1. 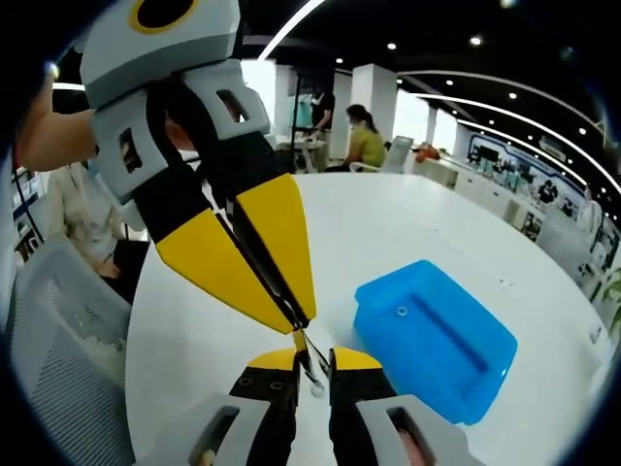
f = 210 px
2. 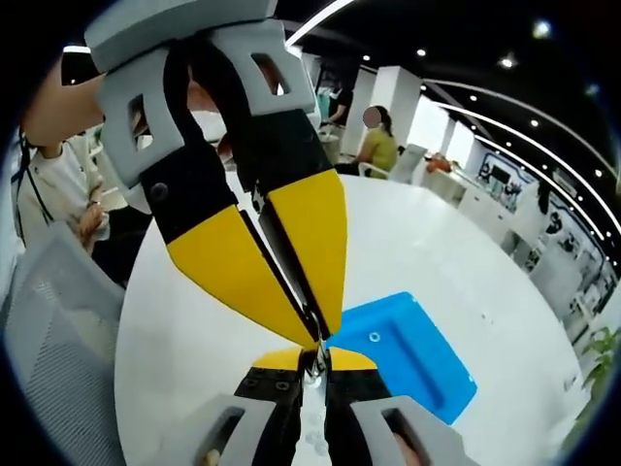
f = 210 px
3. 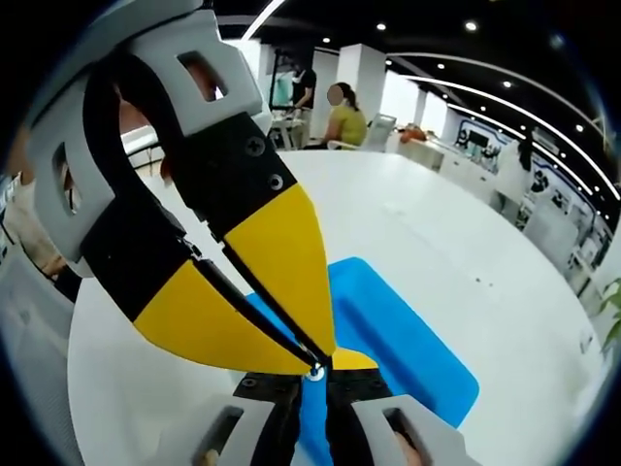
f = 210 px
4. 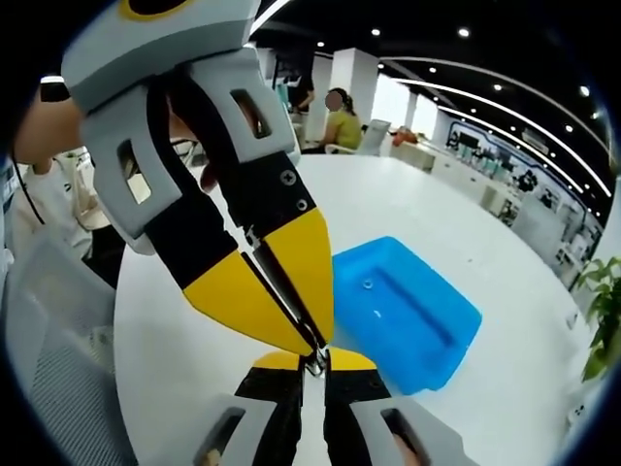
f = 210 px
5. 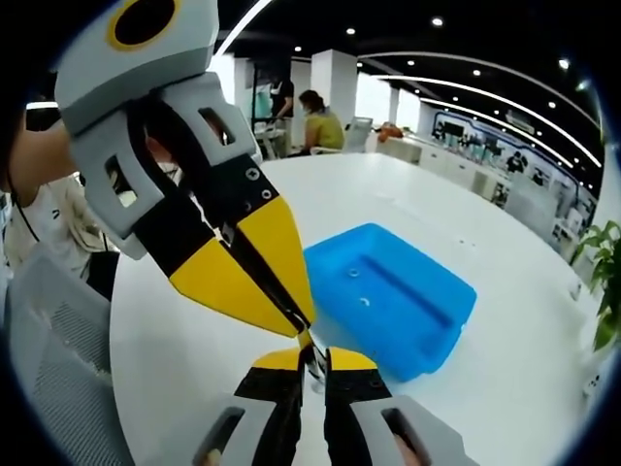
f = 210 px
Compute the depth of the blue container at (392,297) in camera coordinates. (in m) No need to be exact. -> 0.2 meters
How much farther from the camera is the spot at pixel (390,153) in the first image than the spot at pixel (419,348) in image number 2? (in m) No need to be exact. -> 1.3 meters
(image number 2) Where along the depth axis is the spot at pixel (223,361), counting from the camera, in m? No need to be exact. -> 0.2 meters
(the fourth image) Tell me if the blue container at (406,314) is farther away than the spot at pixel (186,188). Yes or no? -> Yes
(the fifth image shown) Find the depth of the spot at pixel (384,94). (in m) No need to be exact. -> 3.8 meters
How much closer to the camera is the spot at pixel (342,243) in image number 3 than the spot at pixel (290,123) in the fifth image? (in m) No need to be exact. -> 1.8 meters
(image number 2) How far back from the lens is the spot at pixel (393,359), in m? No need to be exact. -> 0.2 meters
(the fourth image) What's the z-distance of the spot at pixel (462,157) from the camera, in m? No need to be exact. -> 3.5 meters
